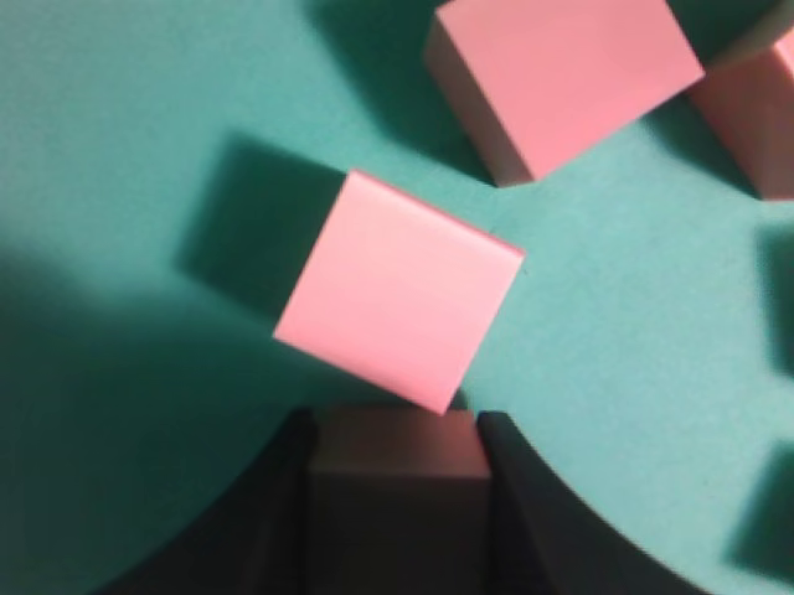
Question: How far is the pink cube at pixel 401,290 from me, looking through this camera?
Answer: ~0.095 metres

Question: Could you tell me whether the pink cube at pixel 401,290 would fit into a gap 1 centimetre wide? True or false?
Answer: false

